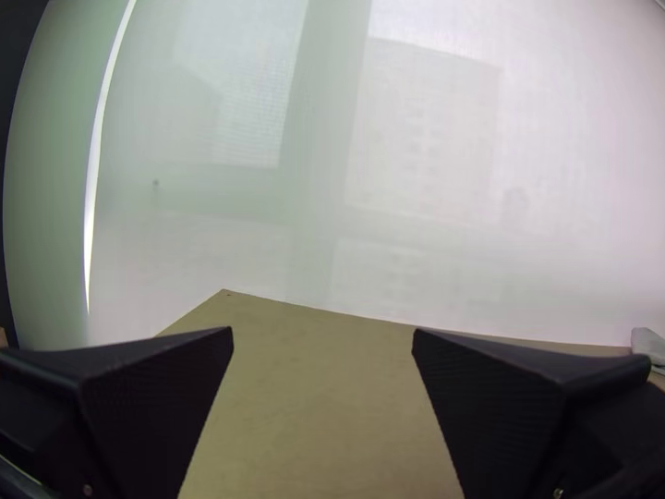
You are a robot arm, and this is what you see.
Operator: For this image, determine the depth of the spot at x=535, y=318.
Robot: 568 millimetres
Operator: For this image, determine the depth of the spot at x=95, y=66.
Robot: 546 millimetres
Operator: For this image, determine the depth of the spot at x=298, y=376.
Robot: 349 millimetres
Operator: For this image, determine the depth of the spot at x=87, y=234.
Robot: 620 millimetres
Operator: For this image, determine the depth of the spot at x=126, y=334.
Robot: 654 millimetres
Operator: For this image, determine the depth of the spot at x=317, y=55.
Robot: 519 millimetres
